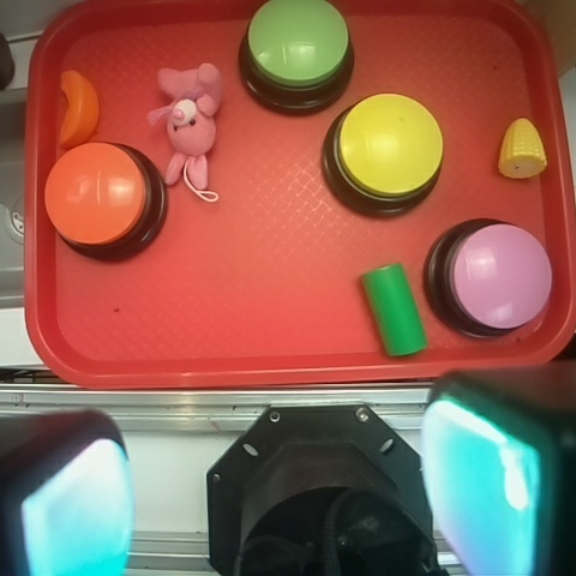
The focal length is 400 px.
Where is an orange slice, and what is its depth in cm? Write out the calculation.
Position in the image: (81, 105)
Edge pixels: (65, 109), (98, 110)
Apparent span = √((98 - 65)² + (110 - 109)²) = 33 px
True span ≈ 2.4 cm
Depth = focal length · true span / apparent span = 400 · 2.4 / 33 = 29.1 cm
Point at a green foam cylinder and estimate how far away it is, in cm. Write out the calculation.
Position in the image: (395, 311)
Edge pixels: (379, 267), (410, 355)
Apparent span = √((410 - 379)² + (355 - 267)²) = 93 px
True span ≈ 6.5 cm
Depth = focal length · true span / apparent span = 400 · 6.5 / 93 = 28.0 cm
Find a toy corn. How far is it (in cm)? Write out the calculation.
Position in the image: (521, 148)
Edge pixels: (522, 118), (522, 178)
Apparent span = 178 - 118 = 60 px
True span ≈ 4.6 cm
Depth = focal length · true span / apparent span = 400 · 4.6 / 60 = 30.7 cm
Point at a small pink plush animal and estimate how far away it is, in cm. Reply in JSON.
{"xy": [192, 120], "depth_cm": 26.9}
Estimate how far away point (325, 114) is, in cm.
29.9
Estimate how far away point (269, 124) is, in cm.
29.9
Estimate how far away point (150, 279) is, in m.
0.293
